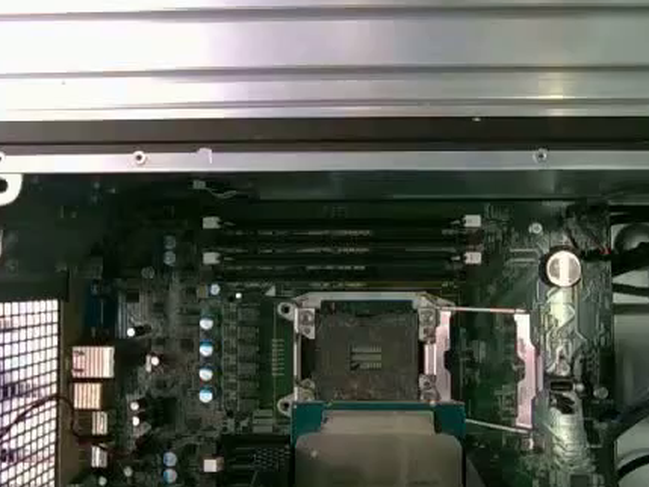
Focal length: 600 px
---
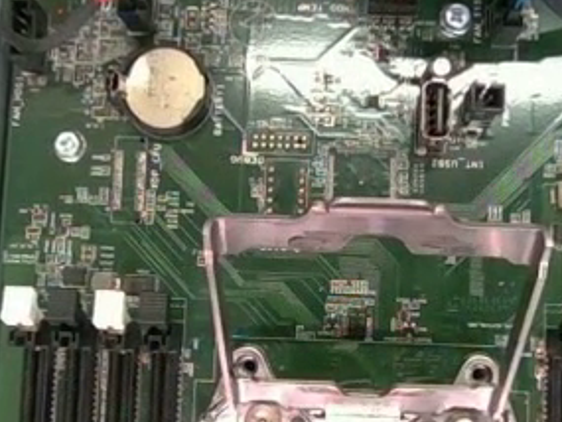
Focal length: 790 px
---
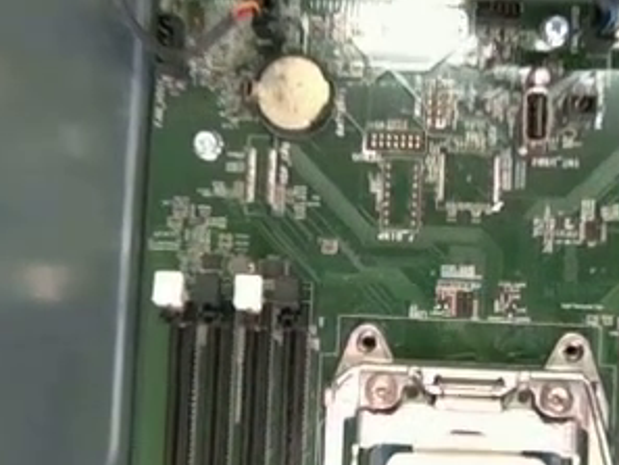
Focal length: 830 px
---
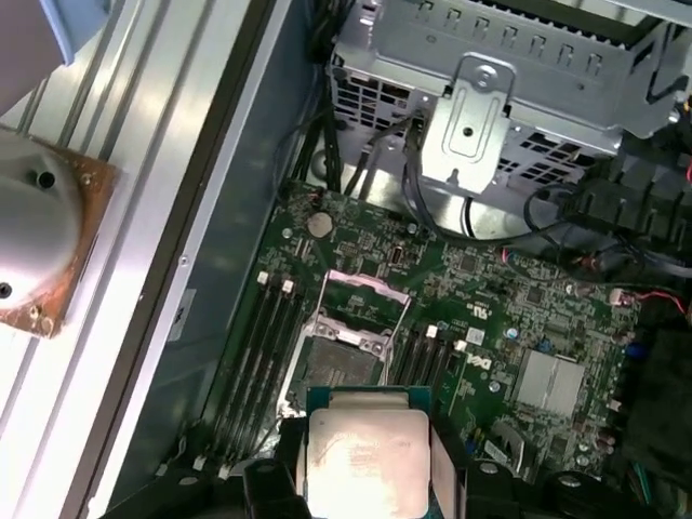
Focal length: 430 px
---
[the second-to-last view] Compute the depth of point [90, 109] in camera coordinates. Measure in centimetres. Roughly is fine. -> 21 cm
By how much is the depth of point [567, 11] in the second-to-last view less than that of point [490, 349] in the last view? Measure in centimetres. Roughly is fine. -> 12 cm
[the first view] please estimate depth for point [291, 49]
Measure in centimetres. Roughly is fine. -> 38 cm
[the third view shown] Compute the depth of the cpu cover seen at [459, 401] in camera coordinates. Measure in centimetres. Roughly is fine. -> 21 cm
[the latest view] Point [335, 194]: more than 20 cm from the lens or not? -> yes
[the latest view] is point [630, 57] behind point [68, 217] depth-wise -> no
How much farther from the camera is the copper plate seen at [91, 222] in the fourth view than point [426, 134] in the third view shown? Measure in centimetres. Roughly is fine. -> 14 cm
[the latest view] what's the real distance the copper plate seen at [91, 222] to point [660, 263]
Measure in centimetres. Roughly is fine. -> 42 cm
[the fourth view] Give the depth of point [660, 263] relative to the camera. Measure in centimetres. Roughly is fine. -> 26 cm
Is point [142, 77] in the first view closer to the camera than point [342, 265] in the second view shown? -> no
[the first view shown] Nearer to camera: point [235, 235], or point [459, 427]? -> point [459, 427]
